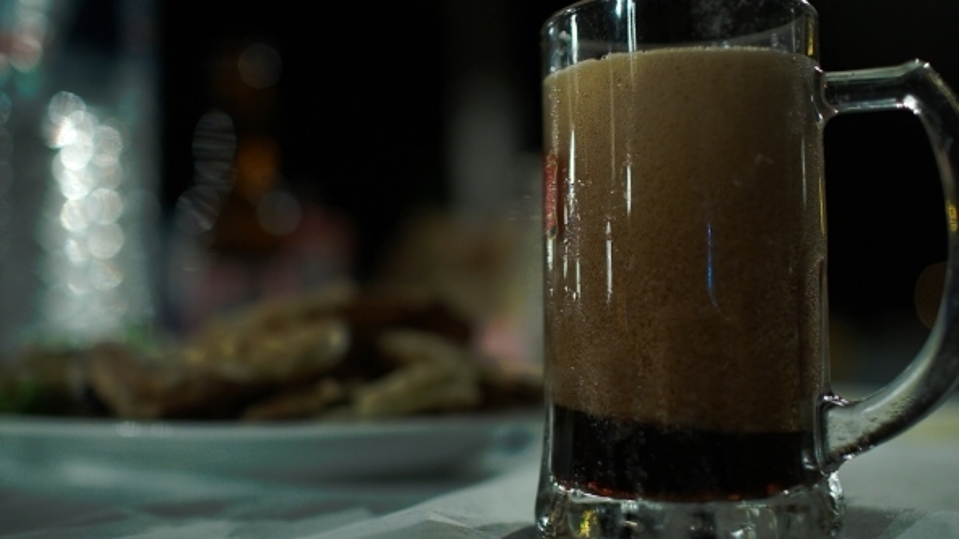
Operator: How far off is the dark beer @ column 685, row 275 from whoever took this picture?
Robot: 357 millimetres
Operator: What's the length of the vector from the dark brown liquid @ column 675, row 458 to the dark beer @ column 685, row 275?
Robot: 50 millimetres
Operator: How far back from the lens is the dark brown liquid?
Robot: 352 millimetres
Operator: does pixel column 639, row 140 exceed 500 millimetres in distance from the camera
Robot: No
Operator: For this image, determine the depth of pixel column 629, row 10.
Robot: 371 millimetres
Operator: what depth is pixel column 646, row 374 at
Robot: 359 millimetres
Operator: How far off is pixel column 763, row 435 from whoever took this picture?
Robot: 356 millimetres
